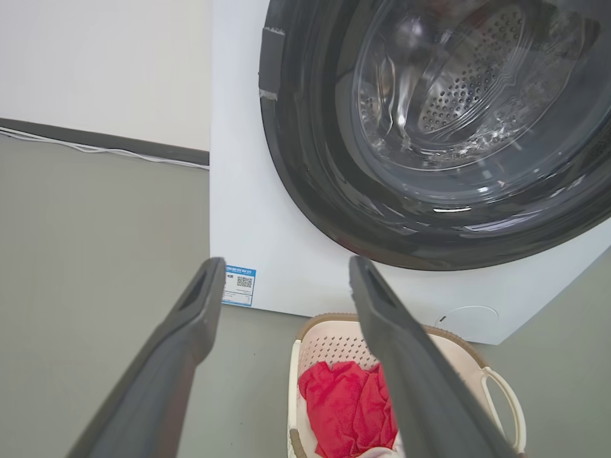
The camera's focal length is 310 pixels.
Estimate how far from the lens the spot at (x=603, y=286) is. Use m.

0.904 m.

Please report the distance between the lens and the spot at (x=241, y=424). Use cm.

49.1 cm.

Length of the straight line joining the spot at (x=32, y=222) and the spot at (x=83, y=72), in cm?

49.4 cm.

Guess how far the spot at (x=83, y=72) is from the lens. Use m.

0.888 m.

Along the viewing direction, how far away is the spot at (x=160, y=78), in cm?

89.9 cm.

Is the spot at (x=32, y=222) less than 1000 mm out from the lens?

Yes.

